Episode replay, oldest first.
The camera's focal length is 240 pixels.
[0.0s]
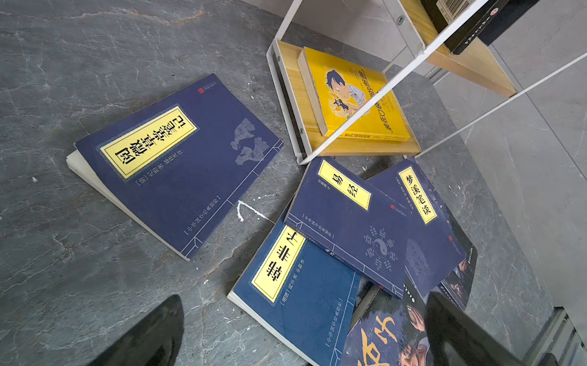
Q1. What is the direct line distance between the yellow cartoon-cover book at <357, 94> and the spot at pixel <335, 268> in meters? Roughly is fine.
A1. ~0.28m

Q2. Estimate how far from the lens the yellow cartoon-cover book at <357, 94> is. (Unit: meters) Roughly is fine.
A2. ~0.42m

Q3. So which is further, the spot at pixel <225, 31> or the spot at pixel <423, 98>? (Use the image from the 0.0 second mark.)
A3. The spot at pixel <423, 98>

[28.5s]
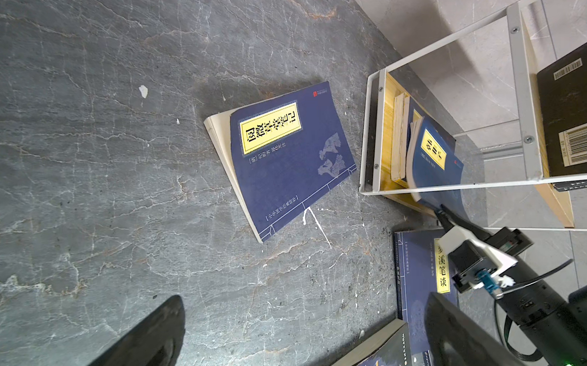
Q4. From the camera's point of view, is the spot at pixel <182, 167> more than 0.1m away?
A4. Yes

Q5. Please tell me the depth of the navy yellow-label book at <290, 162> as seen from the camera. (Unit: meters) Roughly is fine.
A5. ~0.29m

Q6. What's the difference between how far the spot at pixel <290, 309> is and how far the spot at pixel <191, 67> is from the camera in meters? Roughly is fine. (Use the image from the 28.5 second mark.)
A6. ~0.04m

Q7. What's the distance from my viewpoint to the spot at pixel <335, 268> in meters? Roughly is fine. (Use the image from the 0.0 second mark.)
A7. ~0.30m

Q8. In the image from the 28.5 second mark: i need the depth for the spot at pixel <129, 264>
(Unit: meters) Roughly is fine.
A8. ~0.20m

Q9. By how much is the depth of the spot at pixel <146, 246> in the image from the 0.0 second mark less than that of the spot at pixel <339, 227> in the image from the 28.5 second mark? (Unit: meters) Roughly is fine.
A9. 0.11m

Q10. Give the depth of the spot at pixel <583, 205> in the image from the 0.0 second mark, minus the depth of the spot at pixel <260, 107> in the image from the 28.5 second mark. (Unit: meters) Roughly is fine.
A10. 0.33m

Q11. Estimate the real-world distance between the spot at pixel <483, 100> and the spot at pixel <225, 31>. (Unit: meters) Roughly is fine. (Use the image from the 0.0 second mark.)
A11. ~0.79m

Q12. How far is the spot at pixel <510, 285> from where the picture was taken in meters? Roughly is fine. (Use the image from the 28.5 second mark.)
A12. ~0.27m

